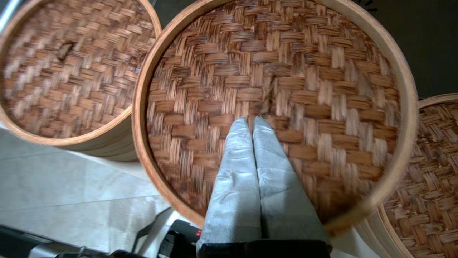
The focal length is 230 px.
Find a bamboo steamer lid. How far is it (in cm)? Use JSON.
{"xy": [296, 62], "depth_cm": 24.3}
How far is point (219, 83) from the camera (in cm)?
25.3
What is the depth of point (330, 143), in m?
0.221
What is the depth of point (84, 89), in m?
0.336
